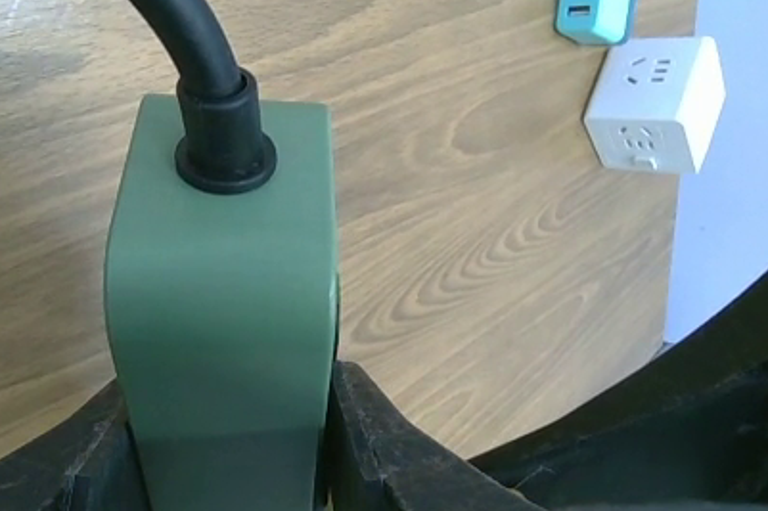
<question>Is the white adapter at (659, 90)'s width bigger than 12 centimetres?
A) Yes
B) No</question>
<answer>B</answer>
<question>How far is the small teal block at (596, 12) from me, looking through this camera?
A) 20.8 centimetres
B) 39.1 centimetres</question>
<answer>B</answer>
